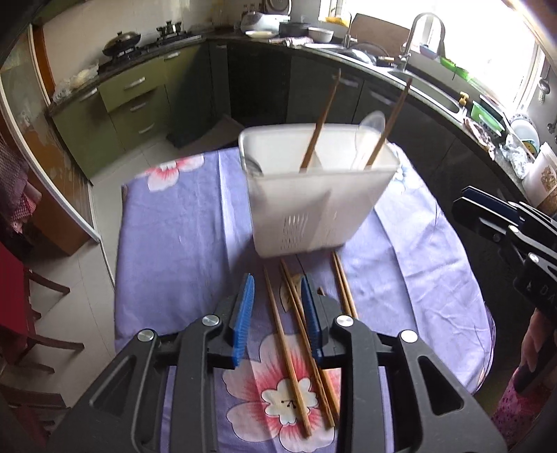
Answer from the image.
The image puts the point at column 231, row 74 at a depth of 119 centimetres.
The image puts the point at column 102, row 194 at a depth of 123 centimetres.
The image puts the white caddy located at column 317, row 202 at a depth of 19 centimetres.
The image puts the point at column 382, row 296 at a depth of 26 centimetres.
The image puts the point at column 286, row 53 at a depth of 79 centimetres.
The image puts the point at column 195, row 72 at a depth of 124 centimetres.
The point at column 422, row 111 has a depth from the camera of 53 centimetres.
